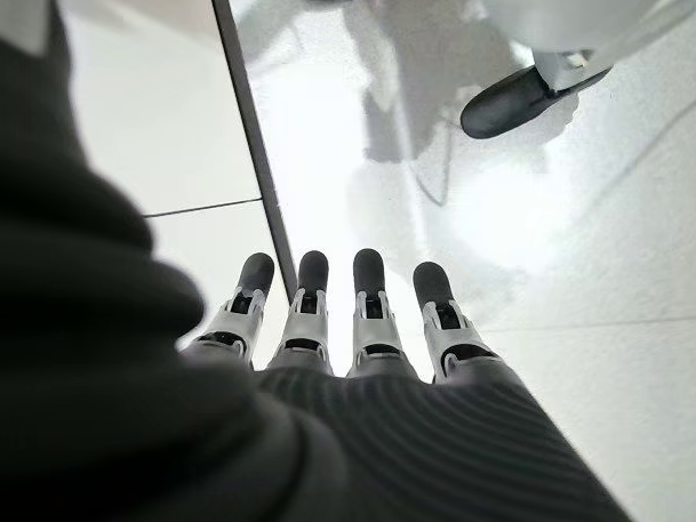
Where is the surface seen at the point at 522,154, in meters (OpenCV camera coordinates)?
(0.249, -0.153, 0.520)

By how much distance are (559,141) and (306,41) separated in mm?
420

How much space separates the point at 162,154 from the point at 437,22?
1.428 feet

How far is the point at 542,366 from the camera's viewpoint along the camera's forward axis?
0.579m

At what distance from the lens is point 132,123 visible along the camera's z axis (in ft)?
1.168

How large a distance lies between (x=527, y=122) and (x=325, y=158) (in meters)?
0.308

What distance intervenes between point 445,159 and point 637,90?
0.240 meters

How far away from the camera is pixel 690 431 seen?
54.5cm

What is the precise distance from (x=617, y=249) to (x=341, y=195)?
0.415 metres

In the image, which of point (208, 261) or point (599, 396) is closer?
point (208, 261)

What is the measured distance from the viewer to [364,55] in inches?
22.03

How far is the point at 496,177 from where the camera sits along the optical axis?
0.537 meters

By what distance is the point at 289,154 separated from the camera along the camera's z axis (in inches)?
24.32

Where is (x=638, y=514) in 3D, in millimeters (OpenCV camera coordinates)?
(492, 431, 598)

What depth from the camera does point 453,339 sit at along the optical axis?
9.4 centimetres

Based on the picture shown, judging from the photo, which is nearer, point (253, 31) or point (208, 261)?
point (208, 261)

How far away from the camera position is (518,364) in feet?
1.933

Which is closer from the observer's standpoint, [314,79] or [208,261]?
[208,261]

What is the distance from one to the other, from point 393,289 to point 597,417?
0.375 m

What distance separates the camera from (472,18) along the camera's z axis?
50.6 cm

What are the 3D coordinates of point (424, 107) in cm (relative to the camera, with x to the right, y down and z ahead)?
(11.7, -23.9, 55.0)
